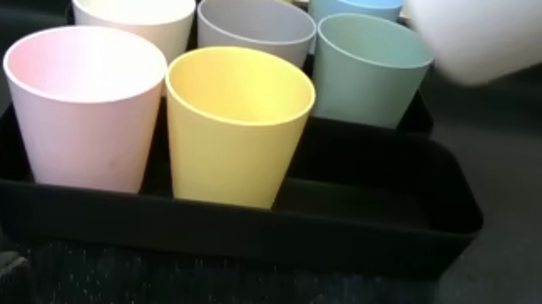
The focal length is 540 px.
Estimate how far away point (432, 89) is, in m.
0.50
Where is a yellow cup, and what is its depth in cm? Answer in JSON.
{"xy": [238, 92], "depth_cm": 30.4}
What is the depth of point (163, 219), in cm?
26.9
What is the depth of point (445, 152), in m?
0.33
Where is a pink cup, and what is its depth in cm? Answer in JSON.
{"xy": [86, 70], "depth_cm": 29.2}
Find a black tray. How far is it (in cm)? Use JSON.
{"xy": [395, 196], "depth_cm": 35.4}
